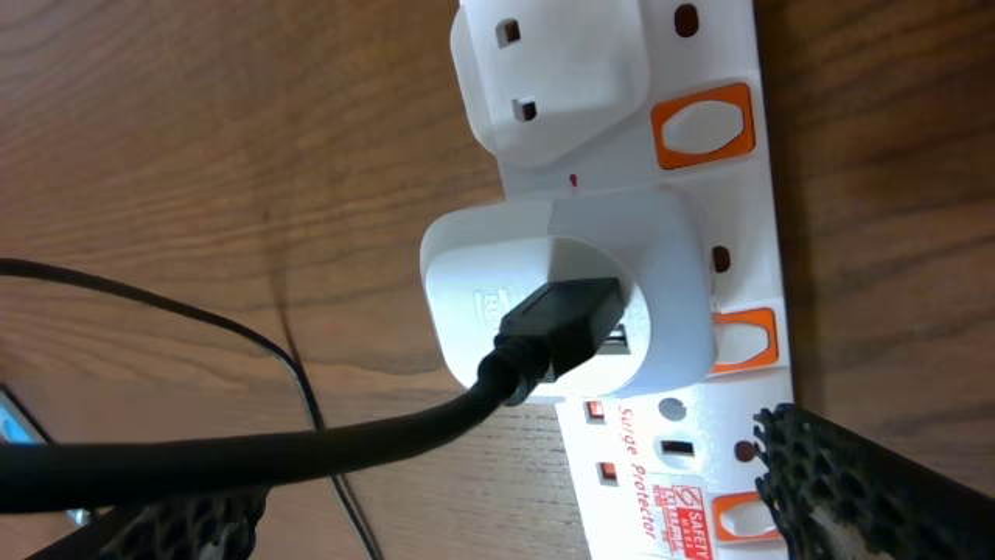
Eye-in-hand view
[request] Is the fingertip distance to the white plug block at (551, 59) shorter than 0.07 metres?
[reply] no
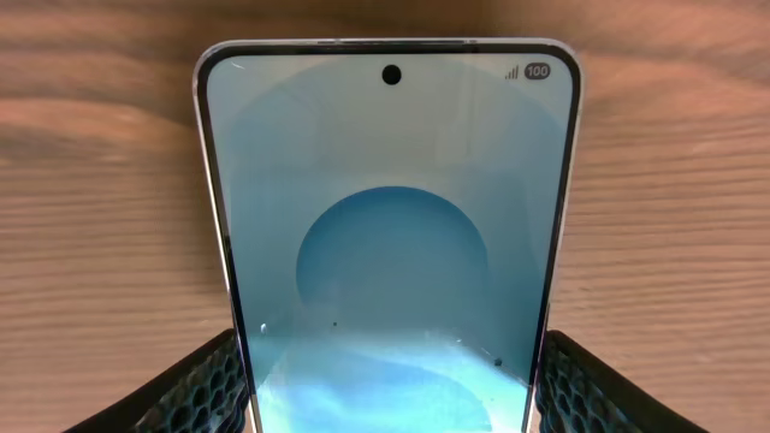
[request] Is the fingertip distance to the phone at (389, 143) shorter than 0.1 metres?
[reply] yes
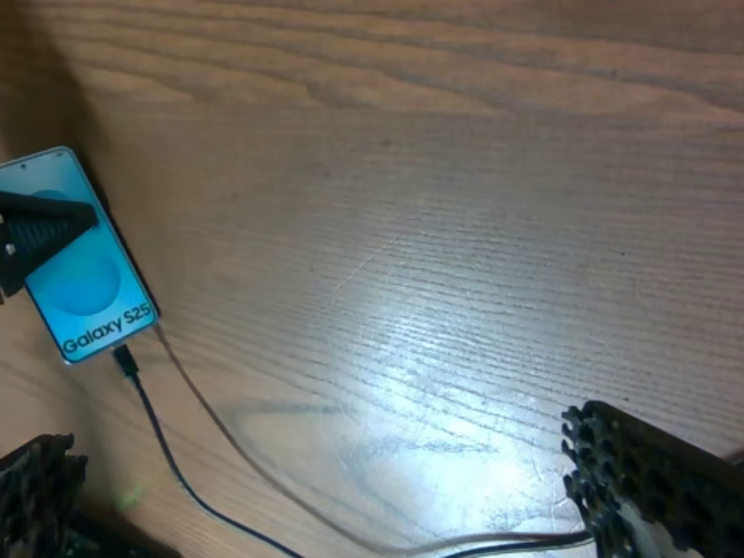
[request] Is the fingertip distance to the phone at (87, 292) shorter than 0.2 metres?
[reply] no
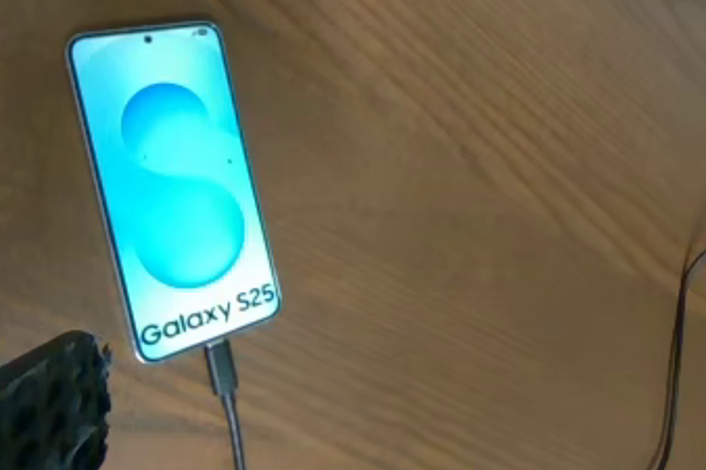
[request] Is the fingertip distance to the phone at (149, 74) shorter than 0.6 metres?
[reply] yes
